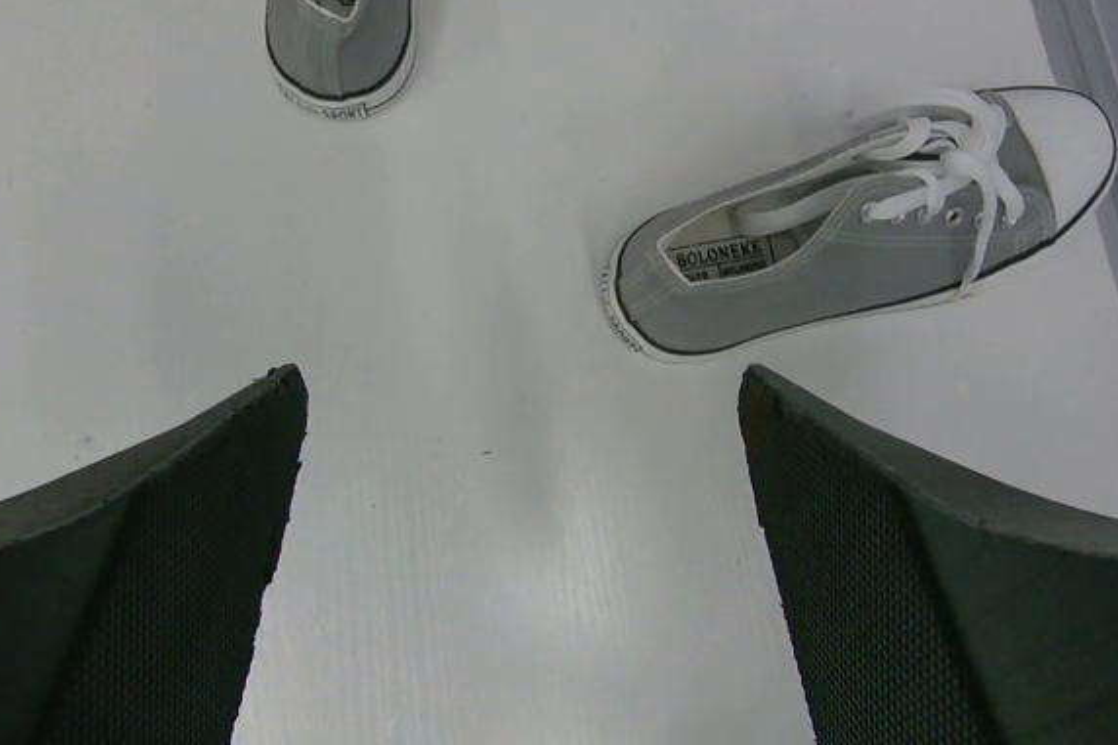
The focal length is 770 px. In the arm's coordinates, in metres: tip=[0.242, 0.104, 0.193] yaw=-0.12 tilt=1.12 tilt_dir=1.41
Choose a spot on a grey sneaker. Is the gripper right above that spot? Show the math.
Grey sneaker: at (954, 188)
Spot straight below the gripper: (486, 434)
Gap right in the picture ≈ 0.183 m
Gap up in the picture ≈ 0.092 m
Picture right, in the arm's axes = (cos(yaw), sin(yaw)) = (cos(-0.12), sin(-0.12)) = (0.993, -0.120)
Picture up, in the arm's axes = (-sin(yaw), cos(yaw)) = (0.120, 0.993)
Move = gap right × picture right + gap up × picture up = 0.183 × (0.993, -0.120) + 0.092 × (0.120, 0.993) = (0.193, 0.069) m
Goal = tip + move = (0.242, 0.104) + (0.193, 0.069) = (0.435, 0.173) m
Length of the move = √(0.193² + 0.069²) = 0.205 m
Lined up (within 0.02 m)? 0.205 ≥ 0.02, so no
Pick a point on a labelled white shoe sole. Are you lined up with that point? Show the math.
Labelled white shoe sole: at (356, 108)
Spot straight below the gripper: (486, 434)
Gap right in the picture ≈ -0.060 m
Gap up in the picture ≈ 0.143 m
Picture right, in the arm's axes = (cos(yaw), sin(yaw)) = (cos(-0.12), sin(-0.12)) = (0.993, -0.120)
Picture up, in the arm's axes = (-sin(yaw), cos(yaw)) = (0.120, 0.993)
Move = gap right × picture right + gap up × picture up = -0.060 × (0.993, -0.120) + 0.143 × (0.120, 0.993) = (-0.042, 0.149) m
Goal = tip + move = (0.242, 0.104) + (-0.042, 0.149) = (0.200, 0.253) m
Length of the move = √((-0.042)² + 0.149²) = 0.155 m
Lined up (within 0.02 m)? 0.155 ≥ 0.02, so no
